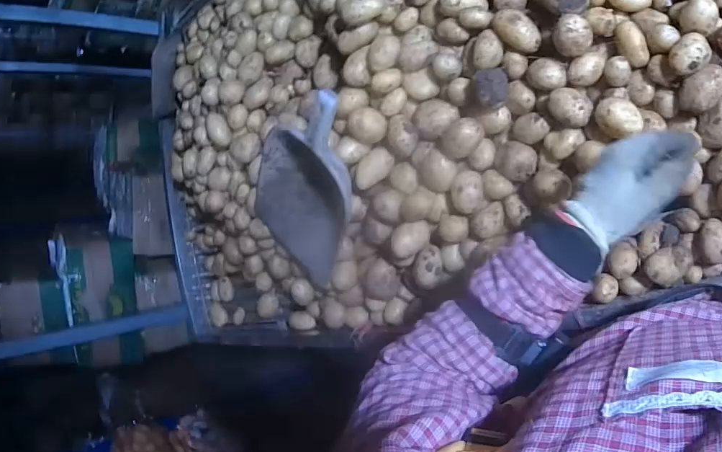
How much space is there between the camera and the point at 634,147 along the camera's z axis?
1.095 feet

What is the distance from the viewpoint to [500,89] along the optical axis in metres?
0.485

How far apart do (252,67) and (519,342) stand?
2.085ft

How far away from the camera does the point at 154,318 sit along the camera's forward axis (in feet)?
4.691

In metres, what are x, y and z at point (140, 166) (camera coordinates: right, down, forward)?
(-0.793, -0.186, 1.418)

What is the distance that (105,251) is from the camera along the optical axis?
1.324 meters

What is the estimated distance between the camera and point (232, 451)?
51.59 inches

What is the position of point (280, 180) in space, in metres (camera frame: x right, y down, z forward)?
(-0.134, -0.072, 0.716)

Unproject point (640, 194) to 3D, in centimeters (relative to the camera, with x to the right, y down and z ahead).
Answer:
(23.7, -2.5, 32.4)

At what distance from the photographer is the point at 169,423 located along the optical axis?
132.1 centimetres

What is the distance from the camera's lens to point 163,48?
3.610ft

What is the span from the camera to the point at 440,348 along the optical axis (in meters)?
0.374

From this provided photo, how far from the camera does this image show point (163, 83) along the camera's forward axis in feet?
3.691
